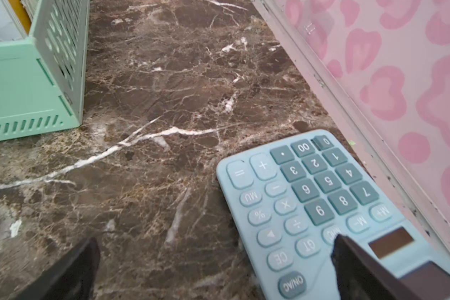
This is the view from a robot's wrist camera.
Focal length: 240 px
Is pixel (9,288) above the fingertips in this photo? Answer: No.
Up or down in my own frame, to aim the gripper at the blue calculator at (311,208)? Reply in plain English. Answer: You'd move down.
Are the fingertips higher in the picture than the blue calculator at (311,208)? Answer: No.
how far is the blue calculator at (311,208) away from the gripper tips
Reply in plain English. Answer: 11 cm away.
